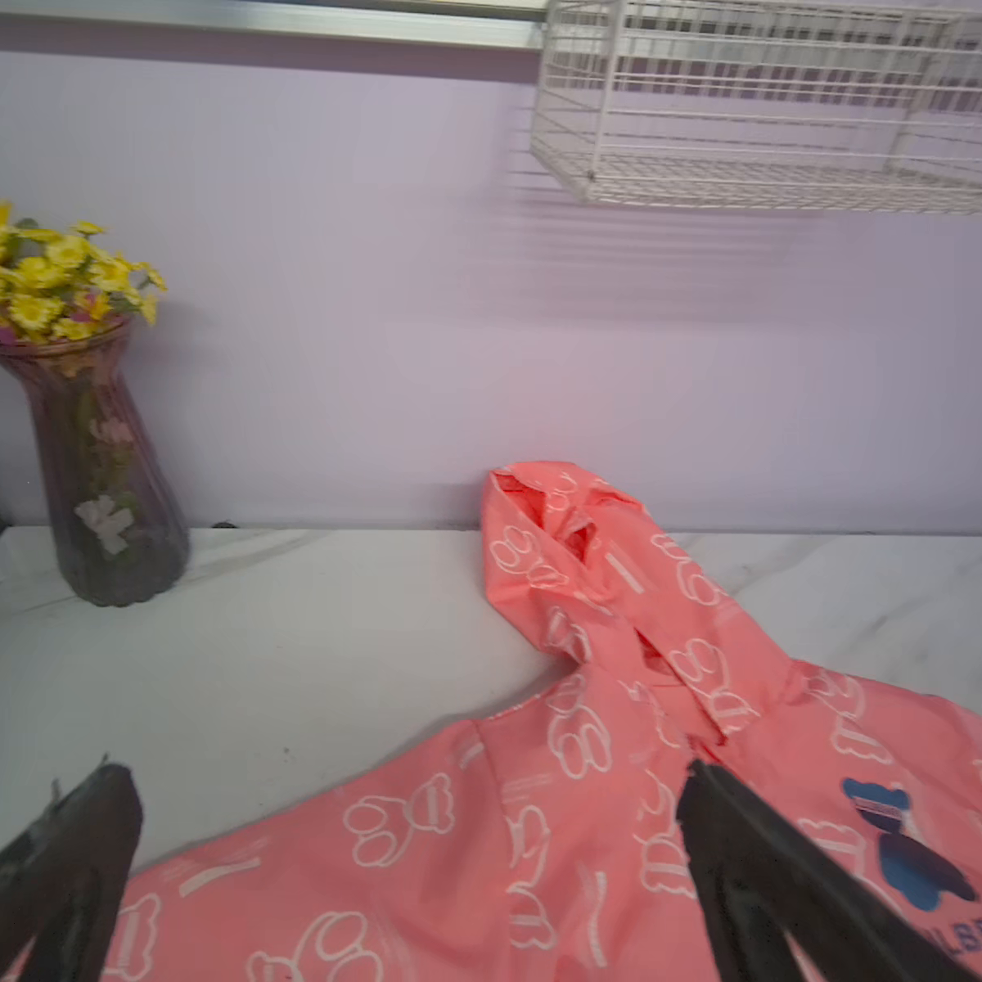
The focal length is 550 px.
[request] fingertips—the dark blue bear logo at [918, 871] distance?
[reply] I estimate 16 in.
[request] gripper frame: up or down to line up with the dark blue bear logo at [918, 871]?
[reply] Shift down.
